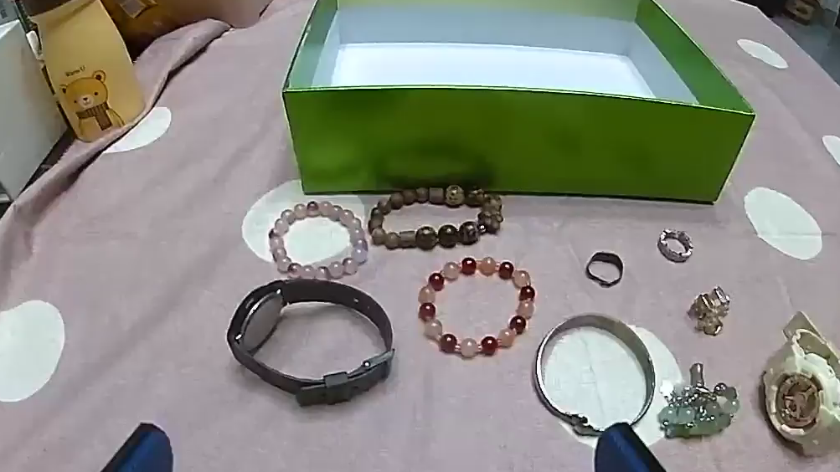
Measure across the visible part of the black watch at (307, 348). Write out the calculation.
Actual size ~ 5.8 cm
Opposite edges: (280, 389), (349, 286)
Size in pixels = sqrt((349 - 280)**2 + (389 - 286)**2) = 124 px
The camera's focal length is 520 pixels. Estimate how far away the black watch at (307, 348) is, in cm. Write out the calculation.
Distance from the camera = focal length * actual size / size in pixels = 520 * 5.8 / 124 = 24.3 cm
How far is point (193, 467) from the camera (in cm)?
20.6
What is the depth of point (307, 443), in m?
0.213
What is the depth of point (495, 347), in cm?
23.5
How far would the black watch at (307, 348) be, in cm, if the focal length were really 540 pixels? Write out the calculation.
Distance from the camera = focal length * actual size / size in pixels = 540 * 5.8 / 124 = 25.3 cm
